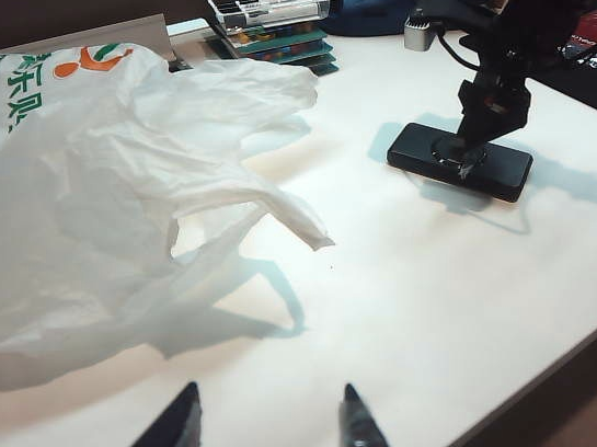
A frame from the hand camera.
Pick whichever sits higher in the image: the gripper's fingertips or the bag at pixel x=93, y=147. the bag at pixel x=93, y=147
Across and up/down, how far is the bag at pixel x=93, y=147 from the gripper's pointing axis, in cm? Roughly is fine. left 12 and down 3
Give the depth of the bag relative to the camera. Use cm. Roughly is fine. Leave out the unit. 29
